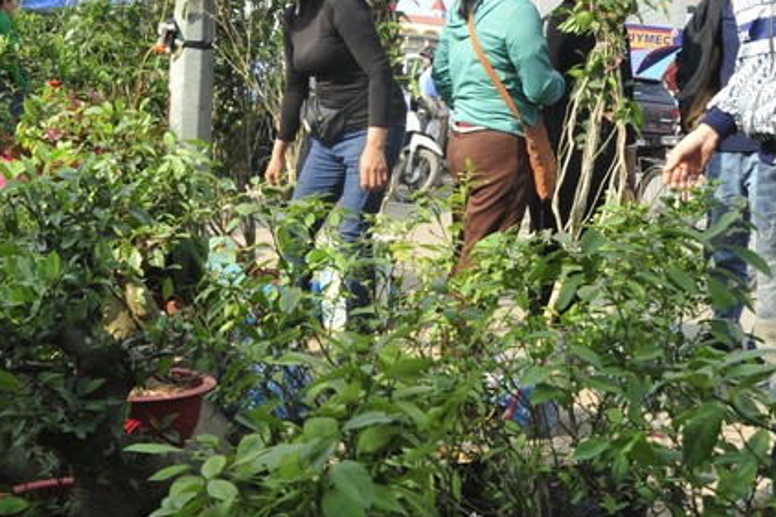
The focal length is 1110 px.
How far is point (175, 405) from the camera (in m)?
3.25
